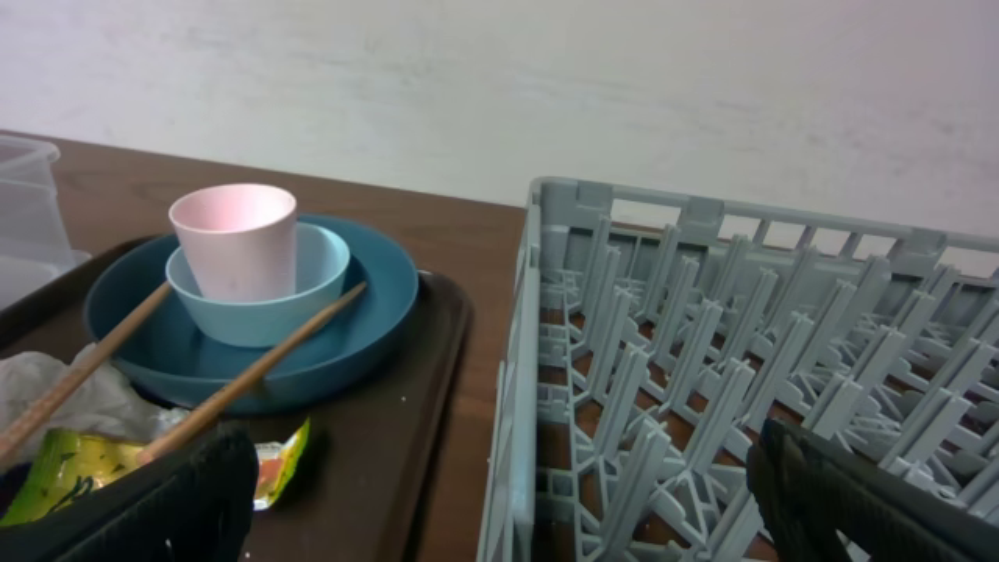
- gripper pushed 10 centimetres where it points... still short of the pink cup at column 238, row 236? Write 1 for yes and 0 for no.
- 1
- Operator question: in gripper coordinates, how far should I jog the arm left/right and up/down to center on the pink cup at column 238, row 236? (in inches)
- left 6.0 inches, down 1.2 inches
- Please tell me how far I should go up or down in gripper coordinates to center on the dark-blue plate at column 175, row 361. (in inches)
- down 4.4 inches
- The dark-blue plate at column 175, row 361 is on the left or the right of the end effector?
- left
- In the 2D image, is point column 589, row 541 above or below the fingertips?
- below
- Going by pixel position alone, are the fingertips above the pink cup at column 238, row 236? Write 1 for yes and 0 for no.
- 0
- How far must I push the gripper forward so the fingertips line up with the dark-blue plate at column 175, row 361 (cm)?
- approx. 19.9 centimetres
